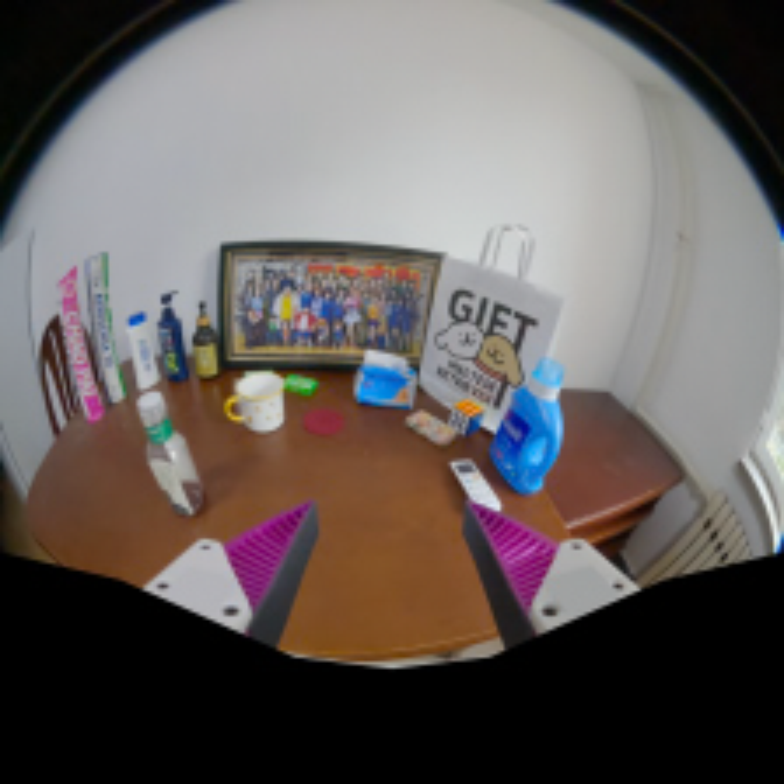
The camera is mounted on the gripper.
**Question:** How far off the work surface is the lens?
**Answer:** 39.5 cm.

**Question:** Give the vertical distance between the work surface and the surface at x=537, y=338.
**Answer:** 24.6 cm.

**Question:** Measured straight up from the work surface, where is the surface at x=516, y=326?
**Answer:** 25.0 cm.

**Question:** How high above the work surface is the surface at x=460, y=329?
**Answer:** 19.5 cm.

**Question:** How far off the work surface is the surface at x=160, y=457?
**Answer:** 12.8 cm.

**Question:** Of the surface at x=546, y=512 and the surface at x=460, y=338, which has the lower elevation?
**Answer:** The surface at x=546, y=512.

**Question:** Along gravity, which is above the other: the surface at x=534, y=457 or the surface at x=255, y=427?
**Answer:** The surface at x=534, y=457.

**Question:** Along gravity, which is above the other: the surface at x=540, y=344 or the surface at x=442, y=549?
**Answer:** The surface at x=540, y=344.

